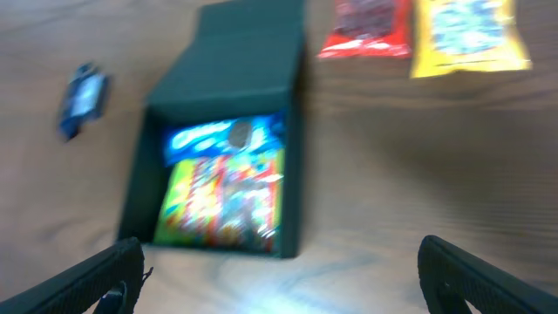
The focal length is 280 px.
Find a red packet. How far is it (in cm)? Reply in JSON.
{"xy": [370, 30], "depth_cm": 37.4}
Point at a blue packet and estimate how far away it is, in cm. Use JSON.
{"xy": [250, 134], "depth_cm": 34.3}
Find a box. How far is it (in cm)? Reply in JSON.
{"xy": [229, 79], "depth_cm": 36.0}
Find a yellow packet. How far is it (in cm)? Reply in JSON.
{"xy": [467, 36], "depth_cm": 33.7}
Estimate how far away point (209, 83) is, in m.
0.366
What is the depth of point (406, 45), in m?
0.359
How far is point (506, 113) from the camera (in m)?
0.322
